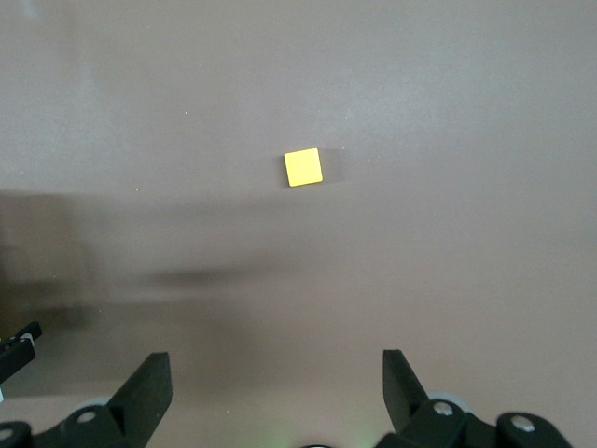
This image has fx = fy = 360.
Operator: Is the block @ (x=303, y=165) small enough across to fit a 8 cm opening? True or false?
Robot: True.
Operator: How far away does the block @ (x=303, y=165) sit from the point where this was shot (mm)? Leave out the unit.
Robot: 535
